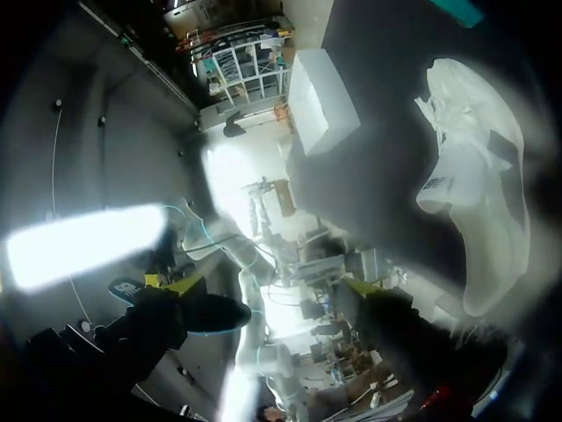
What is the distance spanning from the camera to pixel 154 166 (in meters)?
2.923

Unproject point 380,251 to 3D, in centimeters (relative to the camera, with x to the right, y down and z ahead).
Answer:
(34.4, 12.5, 52.4)

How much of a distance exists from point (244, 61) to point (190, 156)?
2.852 meters

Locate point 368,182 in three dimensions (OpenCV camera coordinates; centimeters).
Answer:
(27.8, -9.2, 49.8)

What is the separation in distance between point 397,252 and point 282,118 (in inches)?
190.81

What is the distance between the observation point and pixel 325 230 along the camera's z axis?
15.112 ft

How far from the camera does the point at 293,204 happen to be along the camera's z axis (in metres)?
4.449

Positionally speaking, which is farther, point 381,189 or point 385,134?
point 381,189

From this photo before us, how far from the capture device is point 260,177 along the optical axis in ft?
14.903

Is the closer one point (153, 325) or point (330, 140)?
point (153, 325)

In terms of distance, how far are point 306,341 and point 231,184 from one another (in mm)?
4884

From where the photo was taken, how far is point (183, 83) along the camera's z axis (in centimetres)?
355.5

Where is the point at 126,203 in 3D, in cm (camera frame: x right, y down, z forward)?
(-222.6, -14.9, 213.4)

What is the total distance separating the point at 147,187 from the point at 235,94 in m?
3.335

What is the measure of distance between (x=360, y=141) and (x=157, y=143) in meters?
3.826

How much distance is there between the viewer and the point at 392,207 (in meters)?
0.401

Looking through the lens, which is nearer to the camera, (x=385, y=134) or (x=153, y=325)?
(x=153, y=325)

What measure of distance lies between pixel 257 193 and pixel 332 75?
150.2cm

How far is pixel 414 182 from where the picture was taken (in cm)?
28.9

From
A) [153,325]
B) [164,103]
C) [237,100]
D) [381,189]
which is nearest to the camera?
[153,325]

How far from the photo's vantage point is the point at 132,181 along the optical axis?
227.3 centimetres

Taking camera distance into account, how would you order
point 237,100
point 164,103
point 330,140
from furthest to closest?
1. point 237,100
2. point 164,103
3. point 330,140

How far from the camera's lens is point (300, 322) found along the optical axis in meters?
4.579
